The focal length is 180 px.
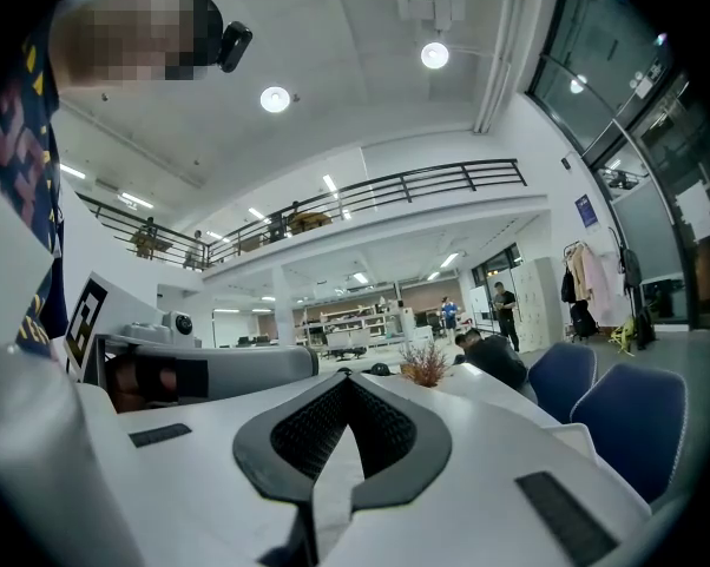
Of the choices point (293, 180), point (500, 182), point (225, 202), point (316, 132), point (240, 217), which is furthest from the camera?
point (240, 217)

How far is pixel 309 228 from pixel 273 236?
890 mm

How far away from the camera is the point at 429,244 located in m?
4.101

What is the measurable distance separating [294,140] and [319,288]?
3.450 metres

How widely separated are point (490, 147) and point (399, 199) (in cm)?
271.1

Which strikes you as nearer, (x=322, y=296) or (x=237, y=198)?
(x=322, y=296)

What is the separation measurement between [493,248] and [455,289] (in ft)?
6.305

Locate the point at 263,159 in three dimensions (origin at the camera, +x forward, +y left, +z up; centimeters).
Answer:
(354.8, 218.7, 303.3)

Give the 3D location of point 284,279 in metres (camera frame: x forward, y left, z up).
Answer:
(3.178, 1.305, 0.069)

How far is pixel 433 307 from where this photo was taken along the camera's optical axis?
20.256ft

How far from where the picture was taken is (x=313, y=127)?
10.381ft

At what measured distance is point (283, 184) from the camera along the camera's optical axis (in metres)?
5.076

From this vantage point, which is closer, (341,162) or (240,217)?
(341,162)

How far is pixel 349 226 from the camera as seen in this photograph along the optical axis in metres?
2.916

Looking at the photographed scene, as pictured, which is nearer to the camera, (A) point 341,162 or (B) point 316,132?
(B) point 316,132

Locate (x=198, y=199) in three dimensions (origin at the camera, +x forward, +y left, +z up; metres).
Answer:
(3.978, 4.613, 2.541)

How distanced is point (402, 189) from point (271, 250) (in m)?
2.778

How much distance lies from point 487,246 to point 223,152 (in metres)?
7.721

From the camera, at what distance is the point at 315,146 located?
11.380 ft

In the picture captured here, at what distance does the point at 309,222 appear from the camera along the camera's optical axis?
3628 mm

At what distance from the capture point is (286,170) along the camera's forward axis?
3.804 m

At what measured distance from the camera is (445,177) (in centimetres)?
301.8

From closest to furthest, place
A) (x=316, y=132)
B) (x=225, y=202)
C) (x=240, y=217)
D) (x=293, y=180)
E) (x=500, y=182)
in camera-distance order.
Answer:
(x=500, y=182), (x=316, y=132), (x=225, y=202), (x=293, y=180), (x=240, y=217)
